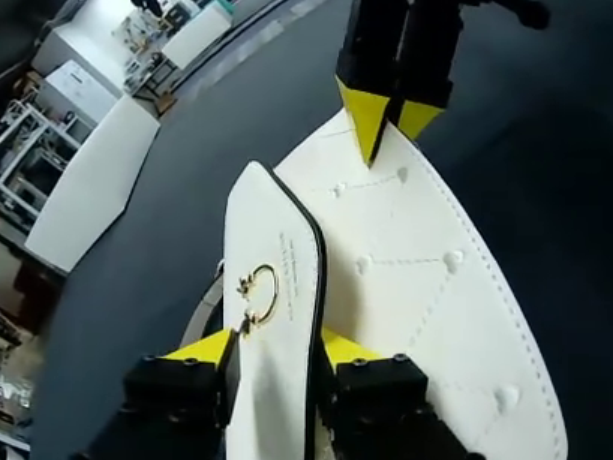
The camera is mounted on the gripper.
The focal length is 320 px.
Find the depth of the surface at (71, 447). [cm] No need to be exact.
26
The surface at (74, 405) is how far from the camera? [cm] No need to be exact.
31
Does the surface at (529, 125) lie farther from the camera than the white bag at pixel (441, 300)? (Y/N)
Y
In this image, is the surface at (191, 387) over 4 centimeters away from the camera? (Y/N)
Y
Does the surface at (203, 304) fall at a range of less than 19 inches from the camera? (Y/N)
Y
